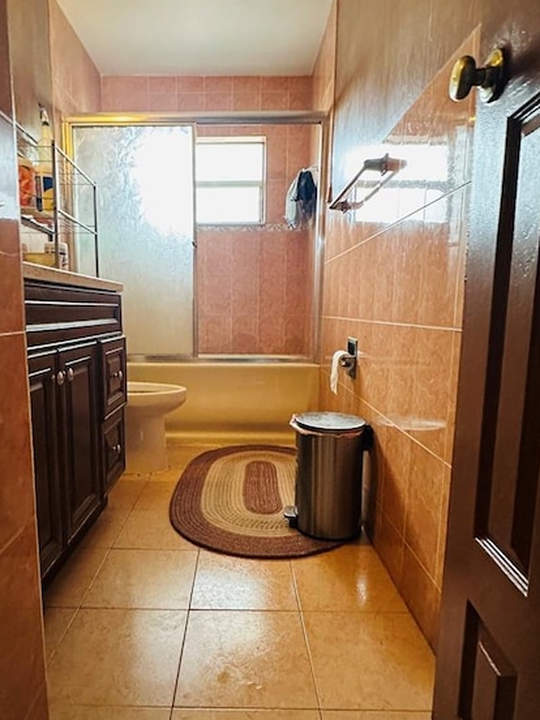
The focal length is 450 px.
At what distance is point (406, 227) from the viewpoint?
4.76 ft

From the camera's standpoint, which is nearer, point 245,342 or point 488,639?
point 488,639

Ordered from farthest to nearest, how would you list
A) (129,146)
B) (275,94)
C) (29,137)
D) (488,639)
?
(275,94) > (129,146) > (29,137) > (488,639)

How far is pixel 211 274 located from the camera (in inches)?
146

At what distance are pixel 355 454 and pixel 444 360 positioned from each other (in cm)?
69

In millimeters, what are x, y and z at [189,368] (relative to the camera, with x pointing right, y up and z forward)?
(-541, -59, 2906)

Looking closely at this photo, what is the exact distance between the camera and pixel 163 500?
2076mm

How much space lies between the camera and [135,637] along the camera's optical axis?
1.21 metres

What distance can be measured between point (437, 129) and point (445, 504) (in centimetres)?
97

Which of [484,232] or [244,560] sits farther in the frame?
[244,560]

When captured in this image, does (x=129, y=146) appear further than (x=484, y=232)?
Yes

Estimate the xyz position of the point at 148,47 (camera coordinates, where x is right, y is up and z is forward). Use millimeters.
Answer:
(-848, 2135, 3038)

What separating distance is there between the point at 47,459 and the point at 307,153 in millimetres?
3208

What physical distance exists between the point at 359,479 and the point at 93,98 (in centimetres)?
323

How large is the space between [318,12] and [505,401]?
2.91 meters

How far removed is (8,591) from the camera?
2.22 feet

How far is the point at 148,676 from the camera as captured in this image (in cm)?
108

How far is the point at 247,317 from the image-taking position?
149 inches

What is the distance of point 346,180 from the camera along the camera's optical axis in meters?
2.32

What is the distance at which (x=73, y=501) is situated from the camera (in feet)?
4.46

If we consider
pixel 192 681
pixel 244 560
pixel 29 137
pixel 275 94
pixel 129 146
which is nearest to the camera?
pixel 192 681

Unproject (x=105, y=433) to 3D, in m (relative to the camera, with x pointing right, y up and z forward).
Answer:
(-0.65, -0.29, 1.67)

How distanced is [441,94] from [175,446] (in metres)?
2.33
